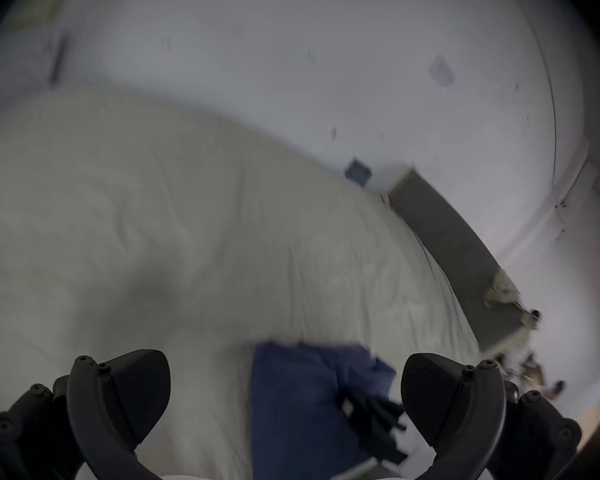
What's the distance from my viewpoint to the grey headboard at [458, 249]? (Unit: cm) around 84.7 centimeters
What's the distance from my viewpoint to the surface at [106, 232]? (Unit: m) around 0.186 meters
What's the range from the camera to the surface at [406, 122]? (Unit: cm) around 105.3 centimeters
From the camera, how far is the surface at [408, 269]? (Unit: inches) around 27.8 inches
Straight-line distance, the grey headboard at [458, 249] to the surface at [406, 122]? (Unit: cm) around 79.5 centimeters
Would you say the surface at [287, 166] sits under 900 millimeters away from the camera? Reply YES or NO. YES
